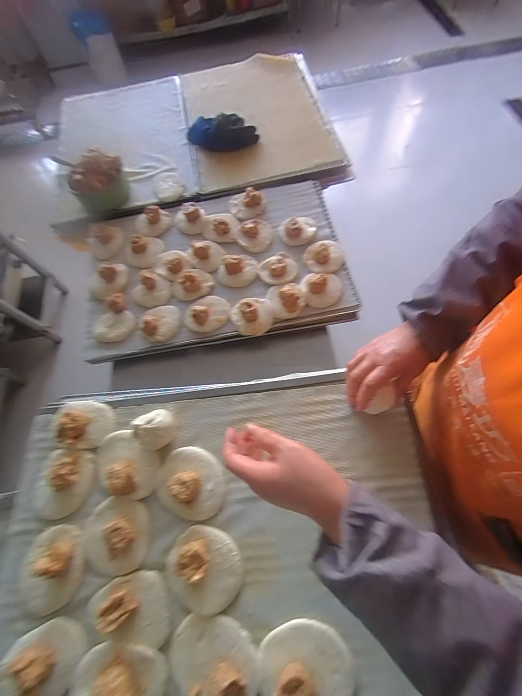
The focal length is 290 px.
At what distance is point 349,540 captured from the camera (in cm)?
24.3

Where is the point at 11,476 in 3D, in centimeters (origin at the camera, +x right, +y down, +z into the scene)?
(-112.4, 58.2, 132.3)

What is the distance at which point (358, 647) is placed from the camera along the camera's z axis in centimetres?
34.6

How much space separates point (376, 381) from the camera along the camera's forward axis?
399 mm

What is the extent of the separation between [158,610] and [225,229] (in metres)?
0.70

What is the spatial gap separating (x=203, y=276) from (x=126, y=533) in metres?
0.50

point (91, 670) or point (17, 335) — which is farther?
point (17, 335)

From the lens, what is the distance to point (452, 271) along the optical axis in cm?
37.7

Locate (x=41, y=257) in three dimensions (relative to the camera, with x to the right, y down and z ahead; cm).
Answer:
(-115.5, -47.6, 154.2)

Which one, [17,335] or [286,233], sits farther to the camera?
[17,335]

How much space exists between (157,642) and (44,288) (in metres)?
1.81

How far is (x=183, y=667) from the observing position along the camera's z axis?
0.34m

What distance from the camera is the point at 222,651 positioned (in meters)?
0.35

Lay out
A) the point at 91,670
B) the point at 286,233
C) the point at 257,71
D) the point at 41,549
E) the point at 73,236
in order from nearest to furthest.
the point at 91,670
the point at 41,549
the point at 286,233
the point at 73,236
the point at 257,71

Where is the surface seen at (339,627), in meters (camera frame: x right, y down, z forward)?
(0.095, 0.338, 0.354)

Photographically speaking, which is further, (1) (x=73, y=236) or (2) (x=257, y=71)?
(2) (x=257, y=71)

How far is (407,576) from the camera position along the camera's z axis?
218 mm

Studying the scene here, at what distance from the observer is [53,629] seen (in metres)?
0.37

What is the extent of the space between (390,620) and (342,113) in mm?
2872

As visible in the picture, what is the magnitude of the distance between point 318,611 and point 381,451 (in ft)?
0.70

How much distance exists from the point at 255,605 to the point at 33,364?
5.360 ft

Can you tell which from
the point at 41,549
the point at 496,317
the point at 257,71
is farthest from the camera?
the point at 257,71

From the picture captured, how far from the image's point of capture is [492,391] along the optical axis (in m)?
0.26
